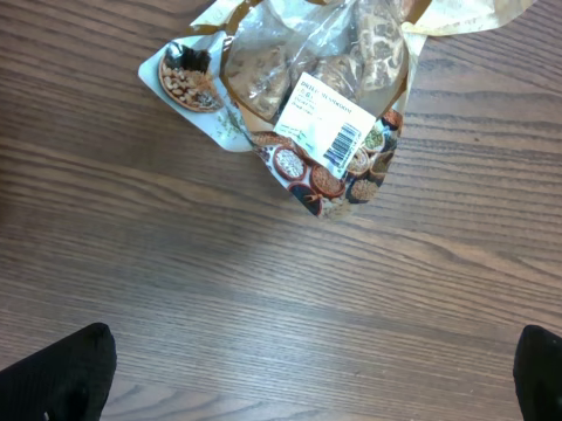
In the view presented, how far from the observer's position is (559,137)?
261 mm

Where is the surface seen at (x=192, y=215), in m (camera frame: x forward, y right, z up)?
(0.265, -0.060, -0.004)

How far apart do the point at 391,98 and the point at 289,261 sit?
13.1 cm

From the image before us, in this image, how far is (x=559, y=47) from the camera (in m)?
0.245

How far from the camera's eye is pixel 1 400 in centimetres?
6.7

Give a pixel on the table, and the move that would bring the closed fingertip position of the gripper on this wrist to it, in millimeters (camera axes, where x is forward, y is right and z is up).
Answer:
(461, 269), offset (189, 134, -12)

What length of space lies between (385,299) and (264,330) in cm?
9.6

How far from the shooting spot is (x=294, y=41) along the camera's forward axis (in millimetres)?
203

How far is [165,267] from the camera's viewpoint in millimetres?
273

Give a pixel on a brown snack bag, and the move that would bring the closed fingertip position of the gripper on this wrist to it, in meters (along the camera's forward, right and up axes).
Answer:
(320, 111), offset (0.106, 0.015, 0.086)

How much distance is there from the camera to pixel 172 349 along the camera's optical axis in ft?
0.953

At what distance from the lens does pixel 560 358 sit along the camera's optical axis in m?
0.072

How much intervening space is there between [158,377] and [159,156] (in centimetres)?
16.9

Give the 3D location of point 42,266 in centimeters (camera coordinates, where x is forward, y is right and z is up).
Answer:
(26.9, -16.1, -3.8)

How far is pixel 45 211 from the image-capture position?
10.22 inches

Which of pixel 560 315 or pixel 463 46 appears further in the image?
pixel 560 315

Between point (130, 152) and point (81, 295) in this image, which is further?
point (81, 295)

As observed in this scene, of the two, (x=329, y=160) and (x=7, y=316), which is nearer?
(x=329, y=160)

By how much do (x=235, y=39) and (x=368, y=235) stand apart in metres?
0.156
